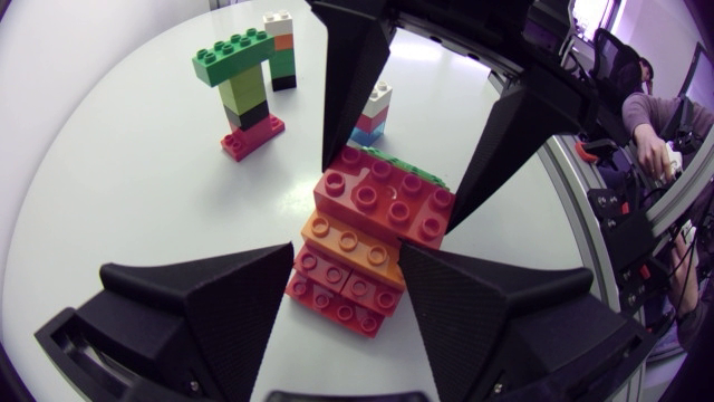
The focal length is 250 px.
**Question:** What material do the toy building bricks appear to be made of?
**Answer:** Plastic

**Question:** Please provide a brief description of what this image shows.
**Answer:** The image shows black gripper fingers positioned around stacked toy building bricks on a white table, with further brick stacks behind and a person at the right edge.

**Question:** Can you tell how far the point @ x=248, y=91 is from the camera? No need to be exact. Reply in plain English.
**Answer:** Judging by eye, the point @ x=248, y=91 is 190 mm from the camera.

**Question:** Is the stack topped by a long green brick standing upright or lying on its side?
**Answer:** Standing upright

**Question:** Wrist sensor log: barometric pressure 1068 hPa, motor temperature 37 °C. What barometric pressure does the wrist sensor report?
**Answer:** 1068 hPa

